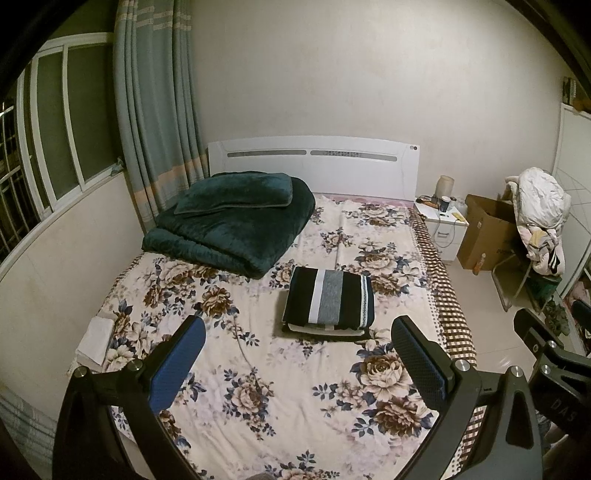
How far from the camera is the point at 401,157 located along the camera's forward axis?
150.2cm

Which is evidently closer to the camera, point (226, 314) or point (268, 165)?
point (226, 314)

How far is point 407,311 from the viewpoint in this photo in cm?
79.1

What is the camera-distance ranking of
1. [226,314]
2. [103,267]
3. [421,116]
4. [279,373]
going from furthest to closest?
[421,116]
[103,267]
[226,314]
[279,373]

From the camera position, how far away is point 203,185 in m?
1.24

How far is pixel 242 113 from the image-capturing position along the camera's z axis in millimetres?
1555

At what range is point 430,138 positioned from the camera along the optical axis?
1381 millimetres

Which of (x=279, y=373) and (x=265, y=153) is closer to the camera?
(x=279, y=373)

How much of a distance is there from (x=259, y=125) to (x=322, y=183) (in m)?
0.70

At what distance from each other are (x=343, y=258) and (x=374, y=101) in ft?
3.97

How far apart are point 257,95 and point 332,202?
3.410ft

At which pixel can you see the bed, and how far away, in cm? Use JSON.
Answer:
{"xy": [229, 369], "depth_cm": 64.1}

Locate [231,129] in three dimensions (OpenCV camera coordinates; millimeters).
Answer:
(-542, -1010, 1650)

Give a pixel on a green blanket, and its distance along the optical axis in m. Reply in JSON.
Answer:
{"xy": [236, 222], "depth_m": 1.064}

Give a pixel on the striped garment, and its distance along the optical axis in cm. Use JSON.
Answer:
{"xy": [330, 299], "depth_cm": 71.3}

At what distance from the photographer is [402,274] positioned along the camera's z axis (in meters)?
0.96

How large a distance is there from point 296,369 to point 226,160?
1733mm

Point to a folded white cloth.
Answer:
[95, 334]

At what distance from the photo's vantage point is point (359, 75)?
1230mm

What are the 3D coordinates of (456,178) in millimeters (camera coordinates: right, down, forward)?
(1376, -610, 1510)

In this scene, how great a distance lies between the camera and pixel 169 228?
1126mm
